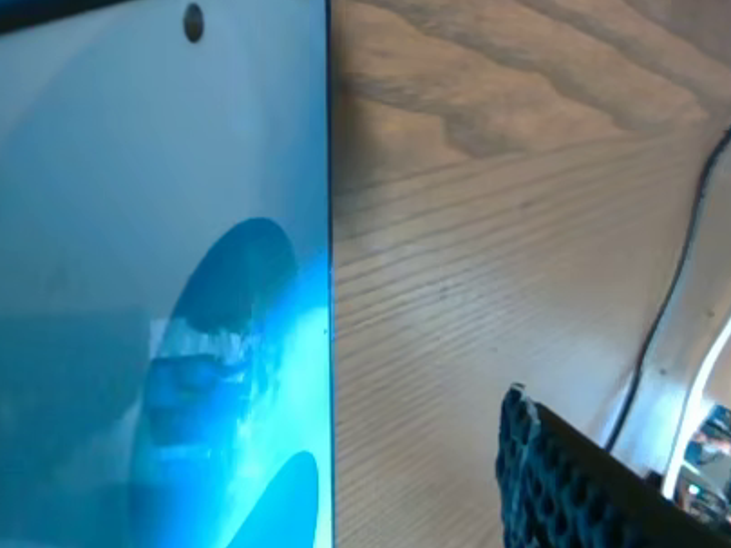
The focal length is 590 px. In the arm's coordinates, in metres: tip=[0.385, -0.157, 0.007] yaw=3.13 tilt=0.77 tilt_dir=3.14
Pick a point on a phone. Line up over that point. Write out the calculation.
Phone: pixel (40, 311)
Where the gripper would land: (289, 406)
Gap right in the picture: about -0.035 m
Gap up in the picture: about 0.037 m
Picture right, in the arm's axes = (cos(yaw), sin(yaw)) = (cos(3.13), sin(3.13)) = (-1.000, 0.012)
Picture up, in the arm's axes = (-sin(yaw), cos(yaw)) = (-0.012, -1.000)
Move = gap right * picture right + gap up * picture up = -0.035 * (-1.000, 0.012) + 0.037 * (-0.012, -1.000) = (0.035, -0.037) m
Goal = tip + move = (0.385, -0.157) + (0.035, -0.037) = (0.420, -0.194) m
Length of the move = sqrt(0.035^2 + (-0.037)^2) = 0.051 m
Already lined up (within 0.02 m)? 0.051 >= 0.02, so no
